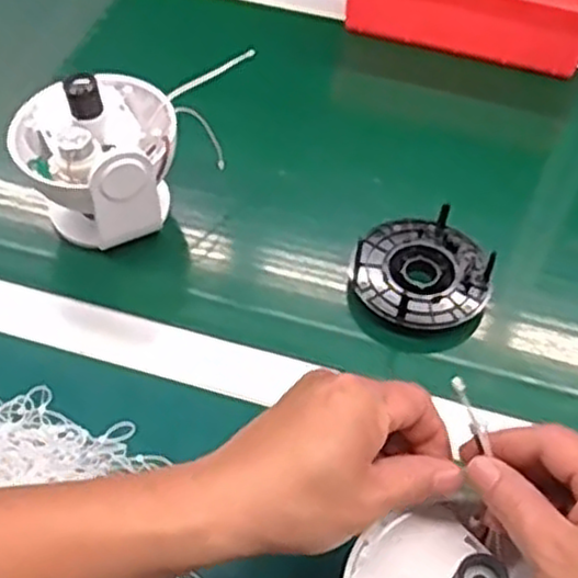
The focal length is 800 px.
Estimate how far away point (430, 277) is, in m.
0.58
